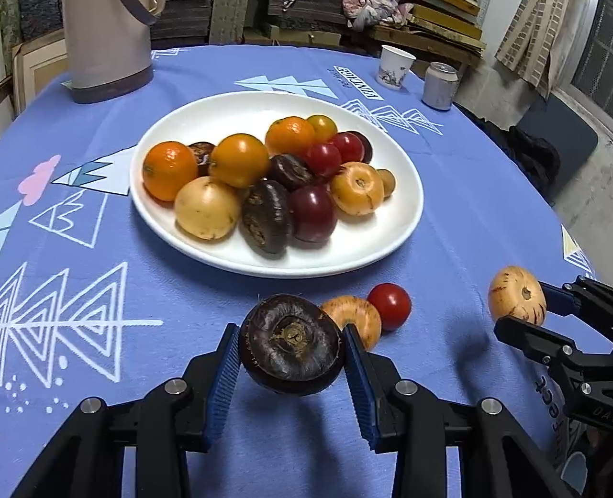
Distance from camera to the paper cup at <395, 66> minus distance to the white oval plate at <392, 237>: what is it? Reply in plain English.
Answer: The extra depth of the paper cup at <395, 66> over the white oval plate at <392, 237> is 0.278 meters.
